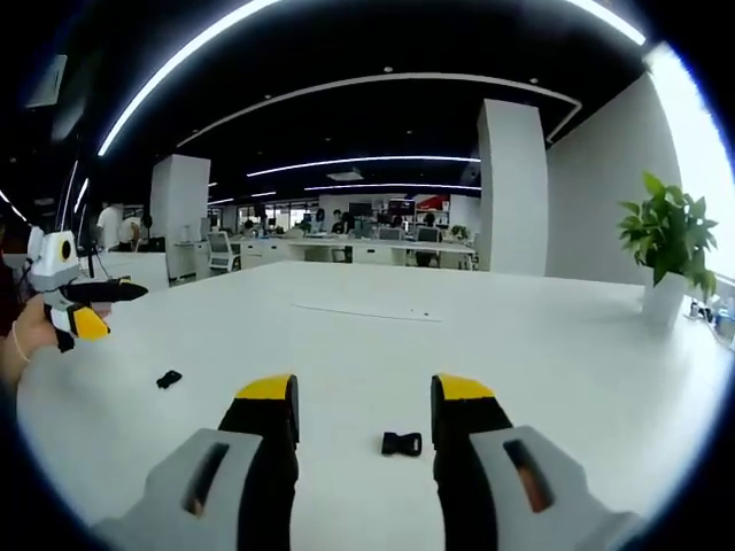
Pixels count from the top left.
How far away does point (229, 317) sit from the point where this was shot in centimeters? Answer in JSON.
Answer: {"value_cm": 39.7}
depth of point (500, 246)
I need it in centimeters. Answer in JSON.
Answer: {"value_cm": 244.1}
Looking at this photo, what's the depth of point (379, 330) in centimeters? Answer in JSON.
Answer: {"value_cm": 38.8}
